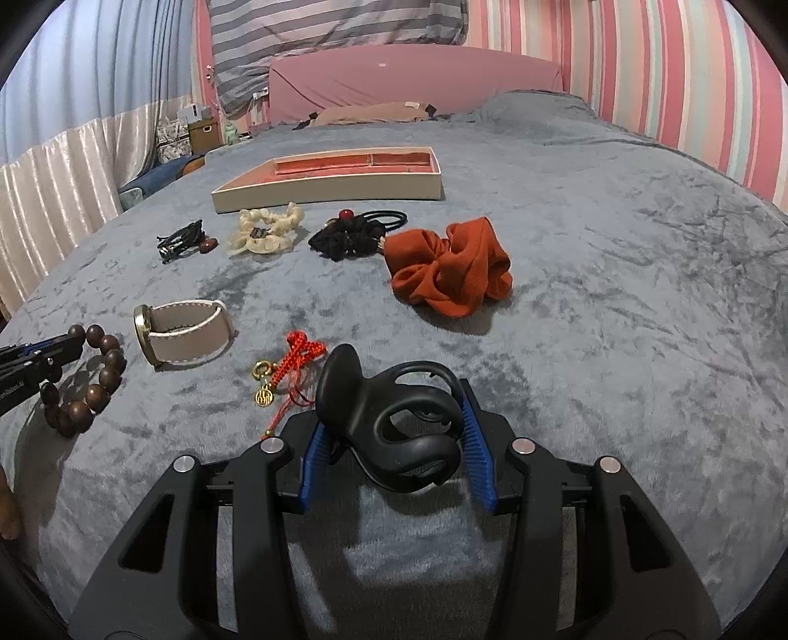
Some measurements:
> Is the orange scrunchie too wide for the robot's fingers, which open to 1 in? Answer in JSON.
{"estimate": true}
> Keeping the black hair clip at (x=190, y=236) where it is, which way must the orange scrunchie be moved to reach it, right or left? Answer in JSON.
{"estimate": "left"}
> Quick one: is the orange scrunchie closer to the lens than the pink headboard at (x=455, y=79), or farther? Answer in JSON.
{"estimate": "closer"}
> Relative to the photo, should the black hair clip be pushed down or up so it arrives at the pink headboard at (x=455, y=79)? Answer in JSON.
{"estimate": "up"}
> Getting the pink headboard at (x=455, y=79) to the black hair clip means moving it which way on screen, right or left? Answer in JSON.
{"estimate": "left"}
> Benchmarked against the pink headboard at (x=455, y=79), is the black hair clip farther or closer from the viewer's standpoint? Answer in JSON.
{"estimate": "closer"}
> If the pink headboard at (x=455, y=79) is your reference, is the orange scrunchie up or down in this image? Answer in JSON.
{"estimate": "down"}
